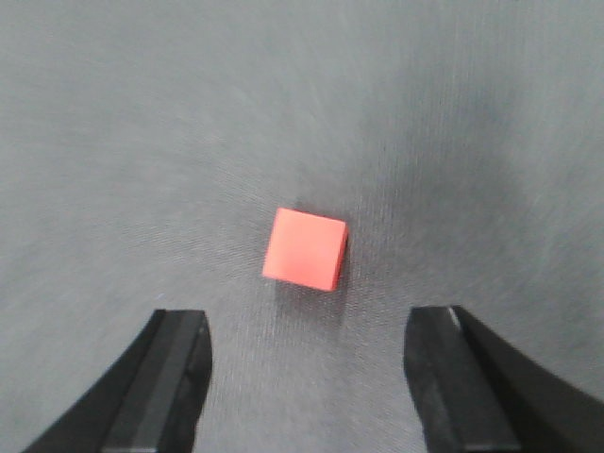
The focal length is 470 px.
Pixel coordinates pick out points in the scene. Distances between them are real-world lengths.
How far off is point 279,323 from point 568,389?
183mm

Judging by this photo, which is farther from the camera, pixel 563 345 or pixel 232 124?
pixel 232 124

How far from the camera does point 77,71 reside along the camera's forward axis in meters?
0.291

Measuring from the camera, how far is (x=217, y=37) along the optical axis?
0.929 feet

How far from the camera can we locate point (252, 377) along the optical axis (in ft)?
0.812

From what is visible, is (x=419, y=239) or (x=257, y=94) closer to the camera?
(x=419, y=239)

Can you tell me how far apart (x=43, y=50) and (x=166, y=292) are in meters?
0.174

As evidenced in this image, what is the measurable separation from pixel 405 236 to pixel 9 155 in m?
0.241

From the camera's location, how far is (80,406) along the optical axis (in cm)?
8.1

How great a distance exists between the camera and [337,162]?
26.1 centimetres

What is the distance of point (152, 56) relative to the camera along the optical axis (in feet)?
0.940

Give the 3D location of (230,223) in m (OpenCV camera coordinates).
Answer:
(-0.040, 0.007, 0.263)

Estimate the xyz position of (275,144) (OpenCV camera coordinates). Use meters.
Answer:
(-0.016, -0.037, 0.267)

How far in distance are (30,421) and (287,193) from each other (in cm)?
18.8

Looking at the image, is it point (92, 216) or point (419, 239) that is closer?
point (419, 239)

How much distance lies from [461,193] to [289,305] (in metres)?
0.109

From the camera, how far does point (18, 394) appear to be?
26.1 centimetres

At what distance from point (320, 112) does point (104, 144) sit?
13.0cm

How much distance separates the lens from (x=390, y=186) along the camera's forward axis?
25.5 cm

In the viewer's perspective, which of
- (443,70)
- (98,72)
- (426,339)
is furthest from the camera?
(98,72)

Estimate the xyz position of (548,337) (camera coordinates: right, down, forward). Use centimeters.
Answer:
(12.2, 6.3, 23.4)

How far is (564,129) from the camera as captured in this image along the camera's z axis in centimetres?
24.9

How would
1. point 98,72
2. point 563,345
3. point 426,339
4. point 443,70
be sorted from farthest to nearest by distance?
point 98,72
point 443,70
point 563,345
point 426,339
